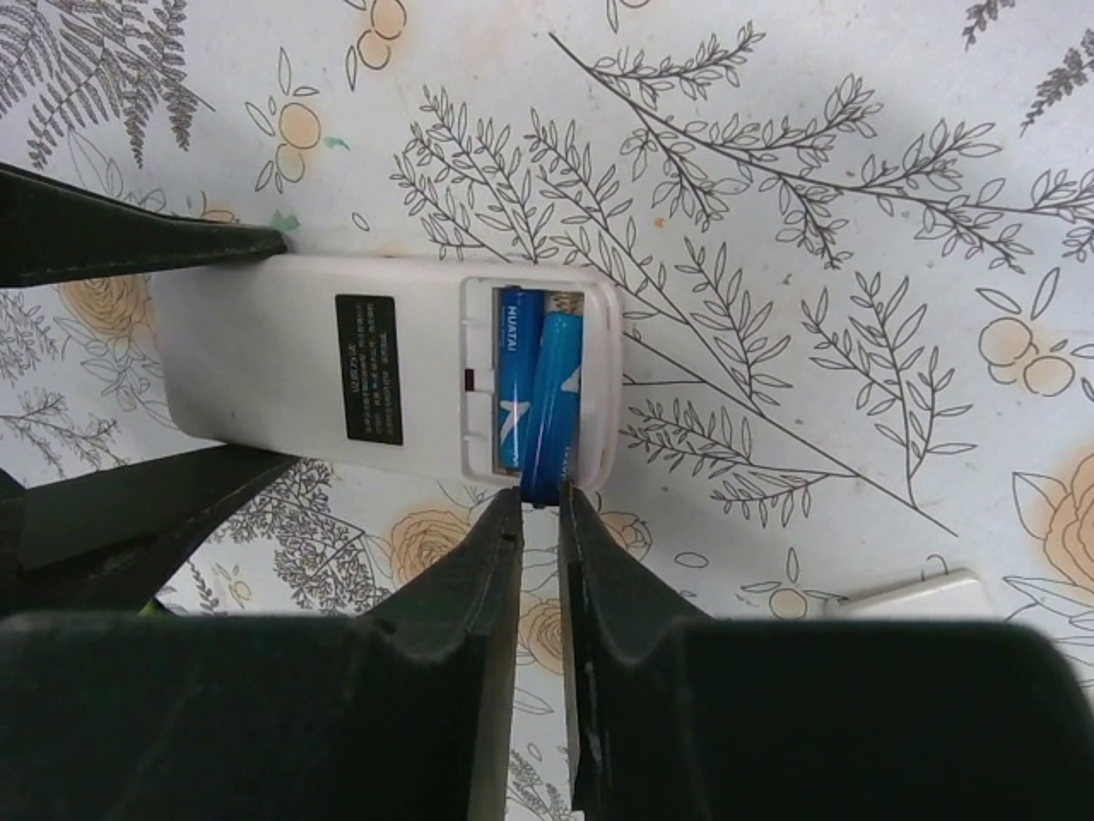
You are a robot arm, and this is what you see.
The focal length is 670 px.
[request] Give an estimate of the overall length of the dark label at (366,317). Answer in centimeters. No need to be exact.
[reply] About 4 centimeters, I think.
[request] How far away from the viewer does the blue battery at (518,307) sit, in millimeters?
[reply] Its depth is about 150 millimeters.
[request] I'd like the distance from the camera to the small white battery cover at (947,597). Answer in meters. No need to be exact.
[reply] Estimated at 0.15 meters.
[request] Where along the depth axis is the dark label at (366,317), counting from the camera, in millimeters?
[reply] I'd say 161 millimeters.
